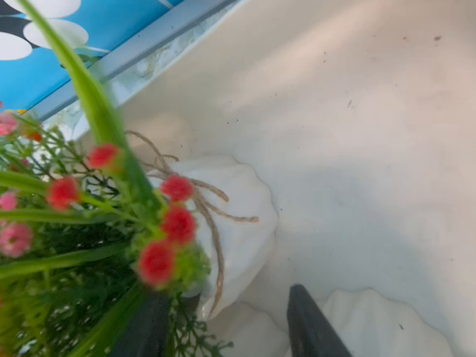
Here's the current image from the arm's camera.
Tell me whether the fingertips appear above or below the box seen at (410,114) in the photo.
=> below
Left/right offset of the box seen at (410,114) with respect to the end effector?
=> right 10.2 cm
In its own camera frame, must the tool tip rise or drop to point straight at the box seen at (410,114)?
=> up
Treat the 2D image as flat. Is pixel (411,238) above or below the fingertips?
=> above
